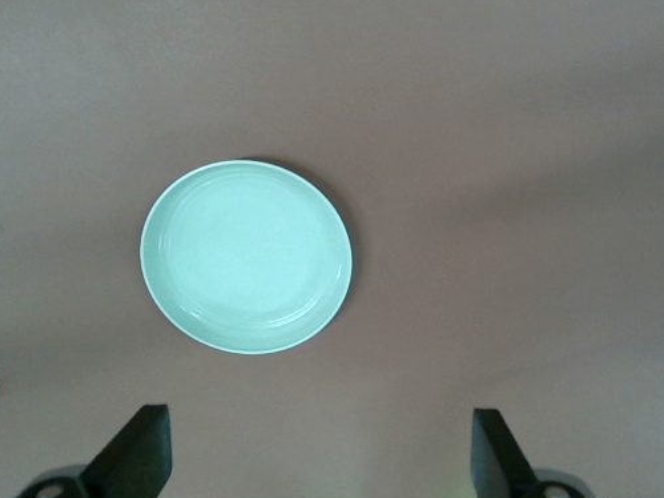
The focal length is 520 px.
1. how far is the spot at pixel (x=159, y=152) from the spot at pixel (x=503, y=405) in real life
Close to 451 mm.
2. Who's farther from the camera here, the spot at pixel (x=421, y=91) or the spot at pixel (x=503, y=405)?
The more distant is the spot at pixel (x=503, y=405).
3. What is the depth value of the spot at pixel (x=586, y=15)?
Its depth is about 420 mm.
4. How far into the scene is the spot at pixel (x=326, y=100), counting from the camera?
Approximately 454 mm.
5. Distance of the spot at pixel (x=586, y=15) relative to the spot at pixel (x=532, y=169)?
Best guess: 139 mm.
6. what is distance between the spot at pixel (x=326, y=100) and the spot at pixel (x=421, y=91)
Somewhere around 84 mm.
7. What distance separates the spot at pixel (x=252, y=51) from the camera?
I'd estimate 441 mm.
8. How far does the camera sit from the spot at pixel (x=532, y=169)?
It's roughly 471 mm from the lens.
